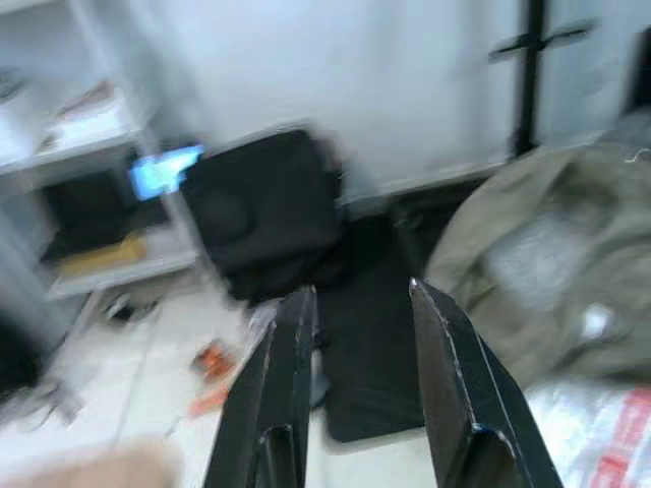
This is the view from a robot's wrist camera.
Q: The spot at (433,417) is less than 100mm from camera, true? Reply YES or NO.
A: YES
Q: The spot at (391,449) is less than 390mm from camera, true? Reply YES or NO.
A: NO
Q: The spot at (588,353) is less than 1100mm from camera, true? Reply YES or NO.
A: YES
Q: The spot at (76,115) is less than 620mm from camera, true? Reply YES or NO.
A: NO
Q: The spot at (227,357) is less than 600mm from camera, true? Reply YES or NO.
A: NO
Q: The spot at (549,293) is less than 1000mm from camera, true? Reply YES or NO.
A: YES
